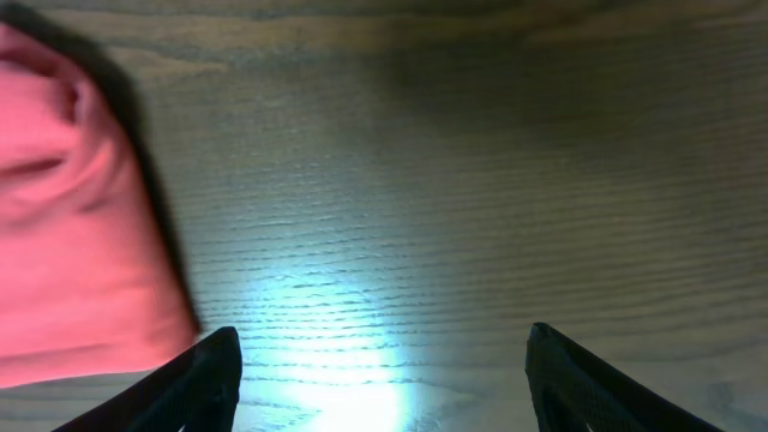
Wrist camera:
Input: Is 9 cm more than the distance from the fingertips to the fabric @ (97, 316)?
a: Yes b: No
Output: b: No
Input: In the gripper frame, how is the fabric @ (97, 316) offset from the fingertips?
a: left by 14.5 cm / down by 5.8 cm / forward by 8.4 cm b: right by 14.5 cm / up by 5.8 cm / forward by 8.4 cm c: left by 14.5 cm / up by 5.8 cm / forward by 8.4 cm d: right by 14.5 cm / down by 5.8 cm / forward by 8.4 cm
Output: a: left by 14.5 cm / down by 5.8 cm / forward by 8.4 cm
